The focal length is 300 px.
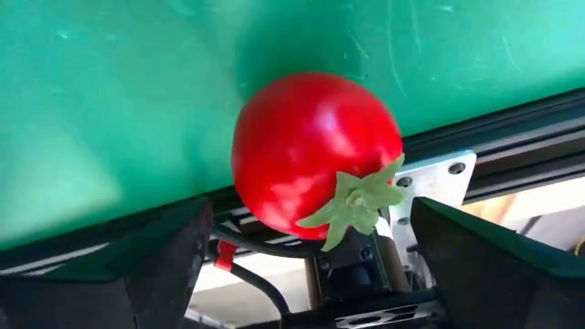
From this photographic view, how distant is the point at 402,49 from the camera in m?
0.139

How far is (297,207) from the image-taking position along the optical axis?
0.106 metres

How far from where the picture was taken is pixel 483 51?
145mm

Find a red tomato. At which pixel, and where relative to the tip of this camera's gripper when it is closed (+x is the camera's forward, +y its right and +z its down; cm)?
(314, 156), offset (-0.9, -0.3, -2.1)

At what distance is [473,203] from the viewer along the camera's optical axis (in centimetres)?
22.7

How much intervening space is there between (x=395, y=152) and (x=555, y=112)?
14.0cm

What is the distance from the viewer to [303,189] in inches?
4.04

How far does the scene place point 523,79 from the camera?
161 millimetres

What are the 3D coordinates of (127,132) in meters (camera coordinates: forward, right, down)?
(0.158, -0.087, -0.017)

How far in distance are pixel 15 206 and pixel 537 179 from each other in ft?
1.190

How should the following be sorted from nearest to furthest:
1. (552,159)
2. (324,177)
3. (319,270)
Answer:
1. (324,177)
2. (319,270)
3. (552,159)

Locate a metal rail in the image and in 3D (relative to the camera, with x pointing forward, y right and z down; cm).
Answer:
(475, 150), at (18.3, 11.5, -0.8)

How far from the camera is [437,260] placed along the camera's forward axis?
0.092m

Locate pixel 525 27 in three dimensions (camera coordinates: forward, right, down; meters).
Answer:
(0.137, 0.109, -0.064)

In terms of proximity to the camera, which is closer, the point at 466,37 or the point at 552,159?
the point at 466,37

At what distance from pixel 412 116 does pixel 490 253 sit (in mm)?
114

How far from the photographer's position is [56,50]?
12.1 cm

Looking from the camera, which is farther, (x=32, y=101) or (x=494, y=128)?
(x=494, y=128)
